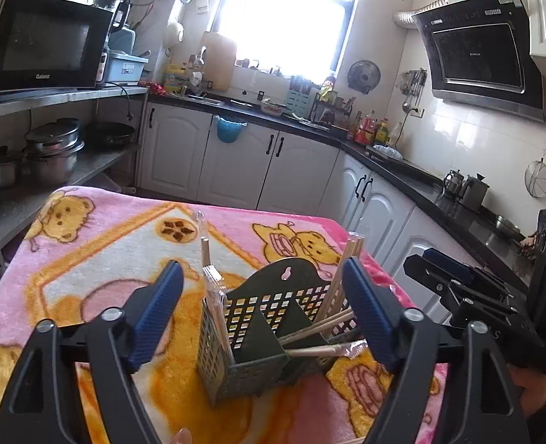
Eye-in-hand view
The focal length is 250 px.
The pink bear blanket seen at 94,251 and the dark green slotted utensil caddy seen at 255,326: distance?
Around 31.2cm.
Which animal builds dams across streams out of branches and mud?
The beaver
What depth does the camera see the pink bear blanket seen at 94,251 at?
Around 36.1cm.
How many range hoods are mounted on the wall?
There is one range hood.
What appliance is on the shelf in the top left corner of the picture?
A black microwave
Between point 394,249 and the dark green slotted utensil caddy seen at 255,326, which is at greater depth?
Point 394,249.
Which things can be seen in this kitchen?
There is a microwave, pots and pans, white cabinets, a dark countertop, bottles, a range hood, a window, a green utensil holder and a pink cloth with cartoon bears.
